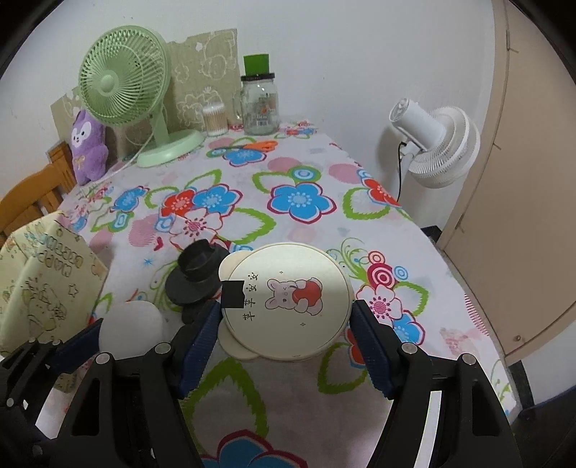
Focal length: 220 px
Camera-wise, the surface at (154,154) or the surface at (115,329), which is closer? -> the surface at (115,329)
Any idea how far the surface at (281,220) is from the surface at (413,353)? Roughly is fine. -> 0.20 metres
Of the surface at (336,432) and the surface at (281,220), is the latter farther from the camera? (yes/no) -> yes
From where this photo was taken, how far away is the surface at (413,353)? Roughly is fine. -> 0.07 metres
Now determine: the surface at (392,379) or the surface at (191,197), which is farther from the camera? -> the surface at (191,197)
